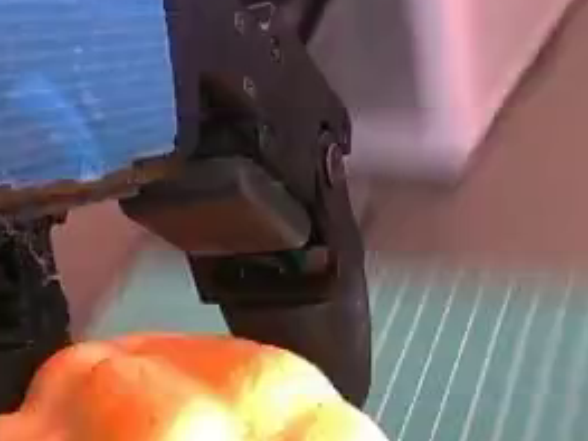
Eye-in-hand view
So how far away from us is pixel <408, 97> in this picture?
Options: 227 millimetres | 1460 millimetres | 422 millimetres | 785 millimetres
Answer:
1460 millimetres
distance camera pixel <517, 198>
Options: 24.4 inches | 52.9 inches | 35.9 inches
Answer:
52.9 inches
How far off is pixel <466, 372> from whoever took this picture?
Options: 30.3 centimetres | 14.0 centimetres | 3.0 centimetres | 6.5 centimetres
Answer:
30.3 centimetres
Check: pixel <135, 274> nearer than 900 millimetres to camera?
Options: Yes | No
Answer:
Yes
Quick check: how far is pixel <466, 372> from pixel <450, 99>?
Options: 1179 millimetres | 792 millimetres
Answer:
1179 millimetres
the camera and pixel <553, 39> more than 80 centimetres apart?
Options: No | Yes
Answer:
Yes
